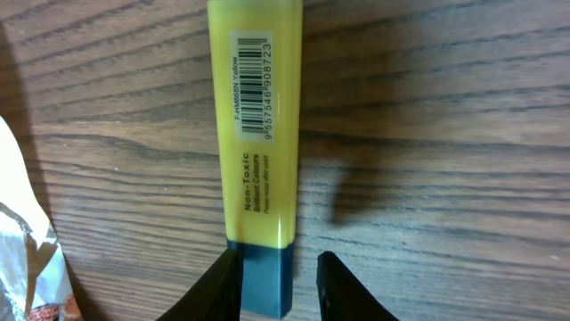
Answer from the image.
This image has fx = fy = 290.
The hand-frame displacement from the fingertips to the highlighter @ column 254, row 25 is 0.7 centimeters to the left, 7.2 centimeters up and 0.9 centimeters forward.
